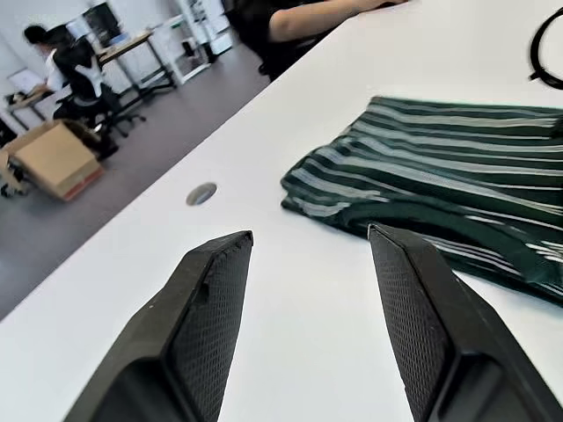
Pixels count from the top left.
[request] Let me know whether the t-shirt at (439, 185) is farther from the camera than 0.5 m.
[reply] Nope
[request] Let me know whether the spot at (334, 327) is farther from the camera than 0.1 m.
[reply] Yep
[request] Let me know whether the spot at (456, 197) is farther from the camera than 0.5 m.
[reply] Nope
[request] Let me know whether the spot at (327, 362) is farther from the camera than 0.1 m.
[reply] Yep
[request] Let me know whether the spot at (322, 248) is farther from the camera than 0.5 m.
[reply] Nope
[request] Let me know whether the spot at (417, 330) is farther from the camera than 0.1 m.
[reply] Nope
